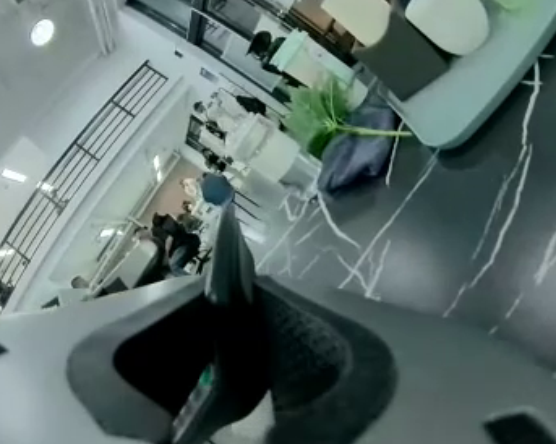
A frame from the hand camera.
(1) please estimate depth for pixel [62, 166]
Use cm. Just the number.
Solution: 369.8
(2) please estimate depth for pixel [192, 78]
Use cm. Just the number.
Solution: 434.8
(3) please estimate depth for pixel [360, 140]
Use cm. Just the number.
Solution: 34.8
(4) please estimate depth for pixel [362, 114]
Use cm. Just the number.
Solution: 36.3
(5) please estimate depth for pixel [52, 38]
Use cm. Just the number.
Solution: 253.5
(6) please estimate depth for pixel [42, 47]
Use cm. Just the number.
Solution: 248.6
